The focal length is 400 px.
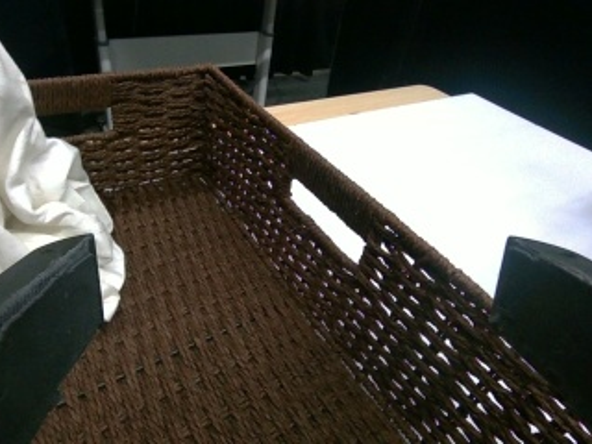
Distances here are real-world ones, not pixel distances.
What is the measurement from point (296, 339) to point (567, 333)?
22.3cm

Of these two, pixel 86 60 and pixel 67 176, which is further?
pixel 86 60

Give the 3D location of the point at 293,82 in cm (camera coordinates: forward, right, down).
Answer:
(247.3, -2.2, -85.9)

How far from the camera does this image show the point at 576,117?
3.095 ft

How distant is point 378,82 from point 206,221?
4.259ft

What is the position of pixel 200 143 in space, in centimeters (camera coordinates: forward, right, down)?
(39.3, -9.5, -7.8)

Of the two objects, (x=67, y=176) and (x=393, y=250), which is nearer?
(x=393, y=250)

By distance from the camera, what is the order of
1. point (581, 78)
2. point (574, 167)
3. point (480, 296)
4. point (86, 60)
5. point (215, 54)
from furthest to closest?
1. point (215, 54)
2. point (86, 60)
3. point (581, 78)
4. point (574, 167)
5. point (480, 296)

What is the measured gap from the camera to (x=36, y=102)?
0.28 metres

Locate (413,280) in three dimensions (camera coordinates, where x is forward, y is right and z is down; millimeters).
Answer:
(218, 61, 31)

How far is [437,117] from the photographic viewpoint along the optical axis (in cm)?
66.4

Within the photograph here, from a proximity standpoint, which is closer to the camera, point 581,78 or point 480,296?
point 480,296

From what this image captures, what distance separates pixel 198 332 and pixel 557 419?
0.20 metres

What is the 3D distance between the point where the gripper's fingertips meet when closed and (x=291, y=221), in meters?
0.19

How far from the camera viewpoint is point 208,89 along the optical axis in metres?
0.36

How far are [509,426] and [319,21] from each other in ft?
8.26

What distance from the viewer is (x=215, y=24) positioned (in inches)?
68.43

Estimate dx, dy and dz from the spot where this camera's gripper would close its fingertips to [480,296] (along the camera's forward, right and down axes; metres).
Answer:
(0.074, 0.083, 0.026)

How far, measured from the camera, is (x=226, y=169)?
0.37 m

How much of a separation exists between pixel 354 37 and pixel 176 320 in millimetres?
1505

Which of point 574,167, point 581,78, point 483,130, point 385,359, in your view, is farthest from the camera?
point 581,78

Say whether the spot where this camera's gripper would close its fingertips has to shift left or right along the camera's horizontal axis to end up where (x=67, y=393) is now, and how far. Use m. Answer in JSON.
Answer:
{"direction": "left", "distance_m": 0.136}

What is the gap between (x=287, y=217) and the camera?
30.4 cm

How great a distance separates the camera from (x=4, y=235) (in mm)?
226

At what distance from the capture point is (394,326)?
0.24 meters

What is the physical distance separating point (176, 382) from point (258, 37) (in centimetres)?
191.2

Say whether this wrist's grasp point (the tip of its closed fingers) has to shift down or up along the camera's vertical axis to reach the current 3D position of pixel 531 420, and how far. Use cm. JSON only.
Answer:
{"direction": "down", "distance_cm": 8.0}
